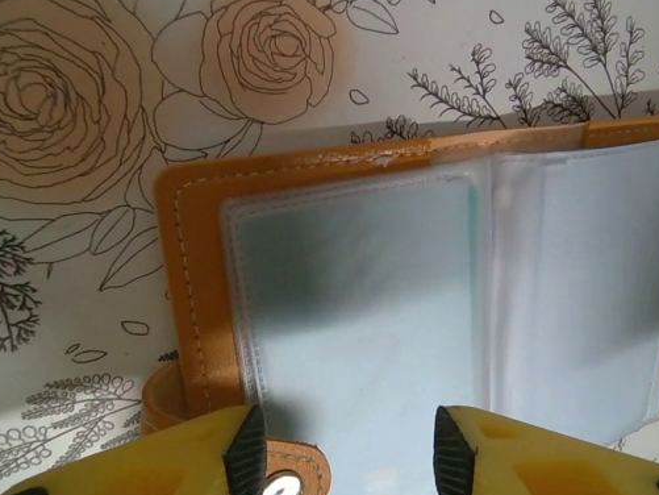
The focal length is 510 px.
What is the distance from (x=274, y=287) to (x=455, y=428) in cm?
4.5

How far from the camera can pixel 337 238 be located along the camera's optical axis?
107 millimetres

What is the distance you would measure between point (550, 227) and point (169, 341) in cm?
9.1

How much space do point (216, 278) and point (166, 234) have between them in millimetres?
13

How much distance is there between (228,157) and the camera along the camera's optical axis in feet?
0.326

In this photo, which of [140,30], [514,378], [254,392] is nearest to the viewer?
[140,30]

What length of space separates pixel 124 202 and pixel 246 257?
0.082ft

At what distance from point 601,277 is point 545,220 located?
0.092 ft

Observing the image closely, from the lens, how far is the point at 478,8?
0.364 feet

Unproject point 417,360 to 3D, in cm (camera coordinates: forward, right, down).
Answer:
(12.1, 2.1, 2.7)

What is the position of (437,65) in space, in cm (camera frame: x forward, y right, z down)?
(11.1, 2.4, -4.0)

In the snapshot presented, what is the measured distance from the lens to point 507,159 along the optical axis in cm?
11.6

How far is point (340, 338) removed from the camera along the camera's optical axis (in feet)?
0.373

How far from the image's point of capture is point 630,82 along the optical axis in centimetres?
13.3

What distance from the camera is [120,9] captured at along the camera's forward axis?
3.44 inches

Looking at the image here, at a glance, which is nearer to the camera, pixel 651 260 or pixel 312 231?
pixel 312 231

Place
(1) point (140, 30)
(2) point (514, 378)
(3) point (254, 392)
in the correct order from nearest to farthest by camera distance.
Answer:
(1) point (140, 30) < (3) point (254, 392) < (2) point (514, 378)

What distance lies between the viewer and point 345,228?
10.7cm

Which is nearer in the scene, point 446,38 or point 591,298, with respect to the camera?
point 446,38

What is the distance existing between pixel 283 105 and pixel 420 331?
0.059 meters

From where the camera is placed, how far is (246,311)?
0.105m

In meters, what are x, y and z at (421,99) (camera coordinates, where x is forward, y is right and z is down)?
(0.113, 0.020, -0.033)

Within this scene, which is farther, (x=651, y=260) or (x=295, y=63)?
(x=651, y=260)
